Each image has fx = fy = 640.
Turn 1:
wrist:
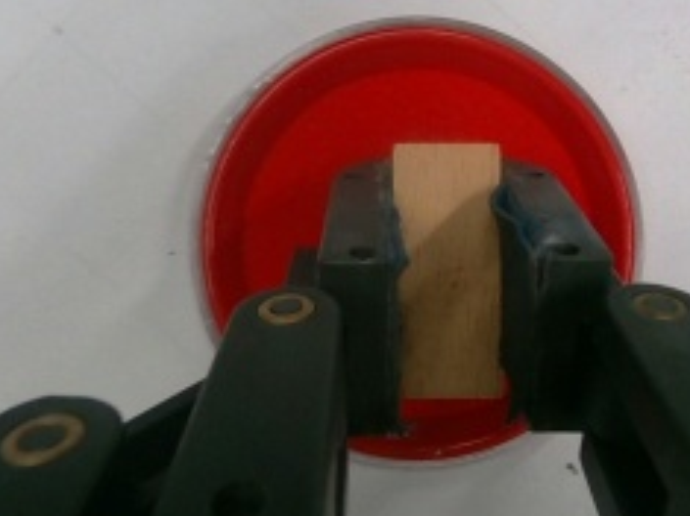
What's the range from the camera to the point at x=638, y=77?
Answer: 4.8 inches
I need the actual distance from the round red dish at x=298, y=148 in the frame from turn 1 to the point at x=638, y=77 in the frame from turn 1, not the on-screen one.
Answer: 2.7 inches
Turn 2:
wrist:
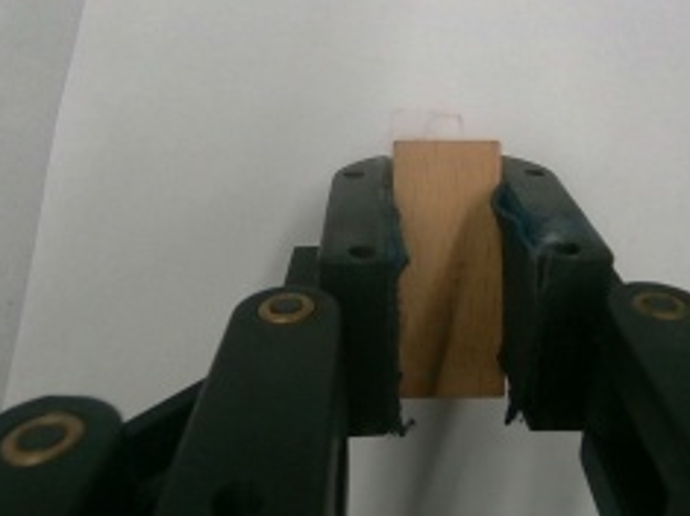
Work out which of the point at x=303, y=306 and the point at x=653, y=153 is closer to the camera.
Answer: the point at x=303, y=306
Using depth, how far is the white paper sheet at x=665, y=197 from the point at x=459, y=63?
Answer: 1.7 inches
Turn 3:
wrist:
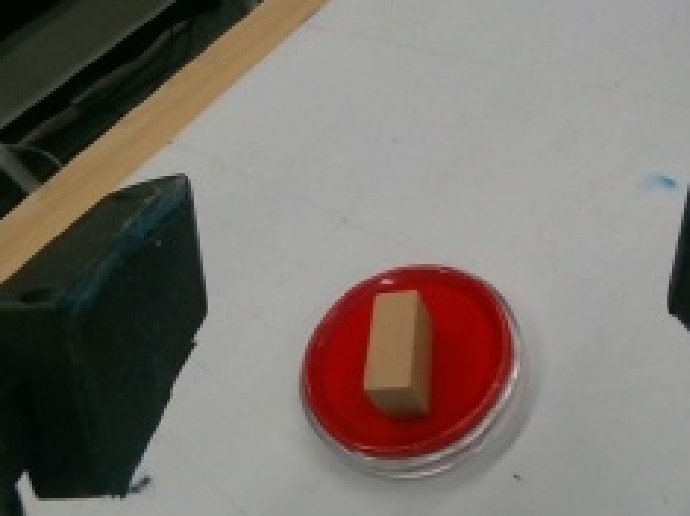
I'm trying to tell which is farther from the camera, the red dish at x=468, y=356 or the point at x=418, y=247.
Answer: the point at x=418, y=247
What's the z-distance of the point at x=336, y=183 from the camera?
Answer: 12.3 inches
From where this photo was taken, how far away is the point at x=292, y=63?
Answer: 15.7 inches
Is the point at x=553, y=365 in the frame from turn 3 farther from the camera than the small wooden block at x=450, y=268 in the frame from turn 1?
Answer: yes
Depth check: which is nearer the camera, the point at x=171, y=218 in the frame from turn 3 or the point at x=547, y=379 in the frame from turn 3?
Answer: the point at x=171, y=218 in the frame from turn 3
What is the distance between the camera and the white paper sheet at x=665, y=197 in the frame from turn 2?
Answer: 4.2 inches
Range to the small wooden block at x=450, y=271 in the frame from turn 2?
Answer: 3.8 inches
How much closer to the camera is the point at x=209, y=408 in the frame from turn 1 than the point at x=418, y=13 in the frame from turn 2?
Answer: 1.9 inches
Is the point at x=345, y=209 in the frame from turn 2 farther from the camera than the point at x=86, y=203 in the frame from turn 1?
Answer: no
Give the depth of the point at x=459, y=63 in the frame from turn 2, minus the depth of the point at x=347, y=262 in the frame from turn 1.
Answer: 1.2 inches
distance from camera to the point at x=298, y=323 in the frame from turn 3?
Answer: 10.5 inches
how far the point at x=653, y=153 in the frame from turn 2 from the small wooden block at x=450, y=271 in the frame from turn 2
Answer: 1.8 inches
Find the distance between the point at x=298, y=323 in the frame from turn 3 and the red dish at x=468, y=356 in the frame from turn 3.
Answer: 3.2 inches
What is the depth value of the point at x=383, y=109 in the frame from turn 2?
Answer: 4.3 inches
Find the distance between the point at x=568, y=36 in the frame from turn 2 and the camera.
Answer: 4.3 inches
